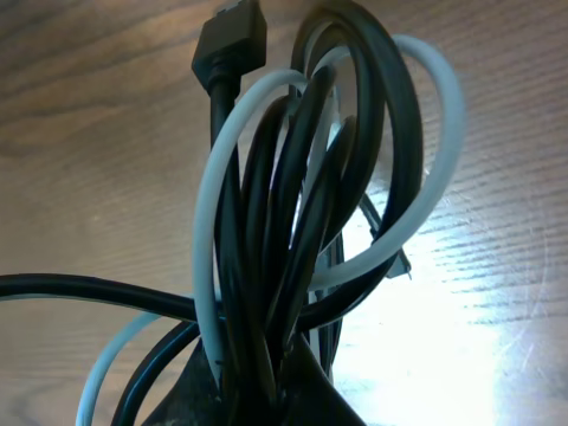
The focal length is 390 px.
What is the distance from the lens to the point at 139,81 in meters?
0.192

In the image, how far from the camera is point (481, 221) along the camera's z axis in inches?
7.34

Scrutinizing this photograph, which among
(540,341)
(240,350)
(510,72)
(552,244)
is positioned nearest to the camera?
(240,350)

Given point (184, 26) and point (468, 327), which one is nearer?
point (184, 26)

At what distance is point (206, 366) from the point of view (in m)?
0.068

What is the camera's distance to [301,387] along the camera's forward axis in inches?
2.51

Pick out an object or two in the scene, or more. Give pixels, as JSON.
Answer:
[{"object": "coils", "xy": [305, 202]}]

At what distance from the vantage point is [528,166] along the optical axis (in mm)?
173

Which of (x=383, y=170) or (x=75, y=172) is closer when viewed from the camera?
(x=383, y=170)

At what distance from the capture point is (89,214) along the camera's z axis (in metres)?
0.233

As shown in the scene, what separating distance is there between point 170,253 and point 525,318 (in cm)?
19.2

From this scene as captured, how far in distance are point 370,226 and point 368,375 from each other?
0.099 m

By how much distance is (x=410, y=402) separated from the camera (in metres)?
0.238

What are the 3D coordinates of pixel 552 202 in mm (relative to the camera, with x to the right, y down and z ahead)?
(114, -4, 177)

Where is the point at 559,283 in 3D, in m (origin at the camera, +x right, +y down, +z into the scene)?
(0.126, 0.032, 0.191)

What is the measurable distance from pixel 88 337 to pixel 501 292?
0.275 meters

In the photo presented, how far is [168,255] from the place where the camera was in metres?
0.232

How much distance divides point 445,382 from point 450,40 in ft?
0.587
